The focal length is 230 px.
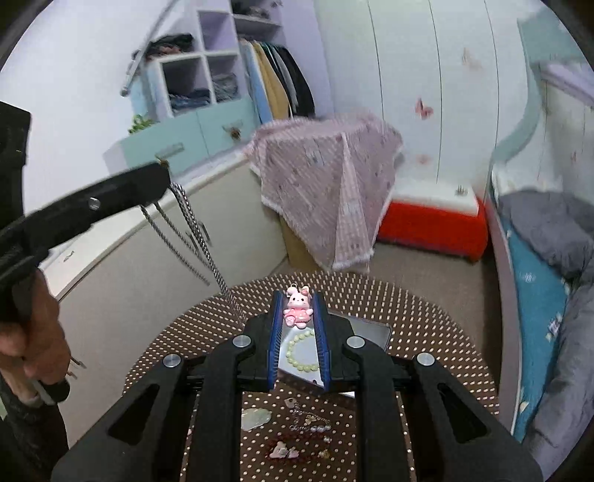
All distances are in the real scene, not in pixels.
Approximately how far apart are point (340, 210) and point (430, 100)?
3.223 feet

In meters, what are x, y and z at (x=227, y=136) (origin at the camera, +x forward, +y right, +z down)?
(0.988, -0.332, -0.507)

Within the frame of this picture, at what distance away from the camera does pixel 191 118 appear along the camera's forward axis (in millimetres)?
799

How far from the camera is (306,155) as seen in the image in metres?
0.941

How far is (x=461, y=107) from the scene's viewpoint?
0.934 metres

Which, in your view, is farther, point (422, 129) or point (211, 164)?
point (422, 129)

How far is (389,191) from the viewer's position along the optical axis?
4.106ft

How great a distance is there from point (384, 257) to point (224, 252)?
3.168 feet

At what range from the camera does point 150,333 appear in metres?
0.720

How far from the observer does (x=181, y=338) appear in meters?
0.339

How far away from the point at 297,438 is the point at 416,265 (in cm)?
131.3

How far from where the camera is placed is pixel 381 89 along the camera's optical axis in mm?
1146

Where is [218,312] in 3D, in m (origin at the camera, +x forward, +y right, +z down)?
(0.380, -0.138, 0.124)

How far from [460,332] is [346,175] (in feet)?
2.378

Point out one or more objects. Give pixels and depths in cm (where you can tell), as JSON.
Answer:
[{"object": "brown dotted round table", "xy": [427, 326], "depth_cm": 27.7}, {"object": "pink bunny charm", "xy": [297, 306], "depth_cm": 12.8}, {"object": "box", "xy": [368, 330], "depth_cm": 23.7}, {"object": "pale green bead bracelet", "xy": [302, 352]}, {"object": "red bracelet", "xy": [297, 447]}]

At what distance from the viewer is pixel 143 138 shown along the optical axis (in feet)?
2.145

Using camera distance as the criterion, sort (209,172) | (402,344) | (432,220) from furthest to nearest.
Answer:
(432,220)
(209,172)
(402,344)

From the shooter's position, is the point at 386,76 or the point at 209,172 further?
the point at 386,76
